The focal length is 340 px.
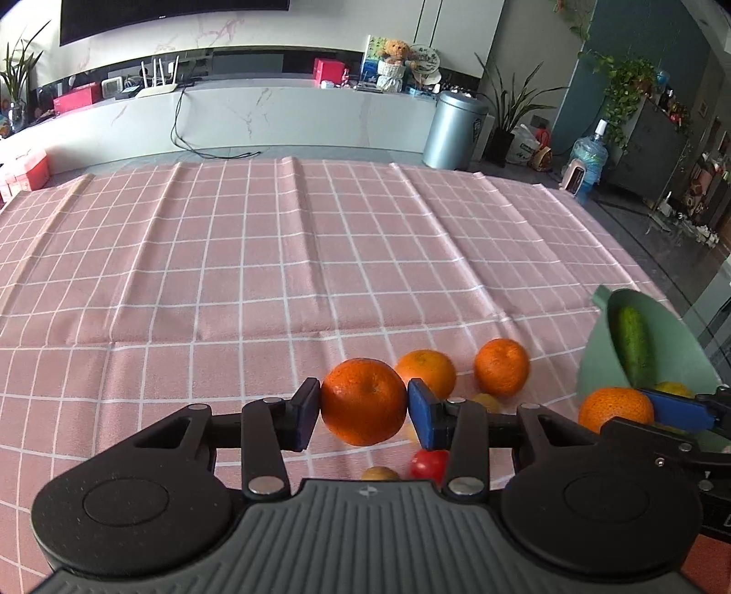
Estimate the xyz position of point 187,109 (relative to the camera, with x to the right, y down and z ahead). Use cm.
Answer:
(-81.9, -88.9, 120.3)

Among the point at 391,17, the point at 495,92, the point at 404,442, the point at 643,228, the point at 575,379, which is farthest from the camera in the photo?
the point at 643,228

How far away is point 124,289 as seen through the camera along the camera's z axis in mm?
257

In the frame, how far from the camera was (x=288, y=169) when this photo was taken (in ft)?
1.482

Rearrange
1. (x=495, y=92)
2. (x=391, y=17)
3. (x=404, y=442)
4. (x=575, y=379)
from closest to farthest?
(x=404, y=442), (x=575, y=379), (x=391, y=17), (x=495, y=92)

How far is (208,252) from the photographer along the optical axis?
12.26 inches

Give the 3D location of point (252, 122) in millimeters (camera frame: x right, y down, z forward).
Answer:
(-536, -855, 1363)

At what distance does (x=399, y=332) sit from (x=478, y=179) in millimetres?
418

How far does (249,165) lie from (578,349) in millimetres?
495

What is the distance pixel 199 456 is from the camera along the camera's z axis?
0.234 ft

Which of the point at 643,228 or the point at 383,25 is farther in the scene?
the point at 643,228

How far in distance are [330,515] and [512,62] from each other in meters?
2.398

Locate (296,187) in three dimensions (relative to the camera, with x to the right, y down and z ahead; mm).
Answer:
(-92, -154, 418)

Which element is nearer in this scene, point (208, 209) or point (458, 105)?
point (208, 209)

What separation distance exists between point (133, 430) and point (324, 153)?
5.076 feet

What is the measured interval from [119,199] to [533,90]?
234.5cm

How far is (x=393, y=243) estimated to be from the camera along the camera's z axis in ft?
1.230

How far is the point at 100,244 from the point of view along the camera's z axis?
29.2 centimetres

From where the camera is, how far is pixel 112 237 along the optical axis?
0.303 m

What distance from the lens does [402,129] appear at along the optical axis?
159.4 cm

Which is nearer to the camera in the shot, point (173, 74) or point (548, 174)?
point (173, 74)

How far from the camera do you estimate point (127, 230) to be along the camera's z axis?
31.3 centimetres

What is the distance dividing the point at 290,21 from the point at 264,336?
1.742m
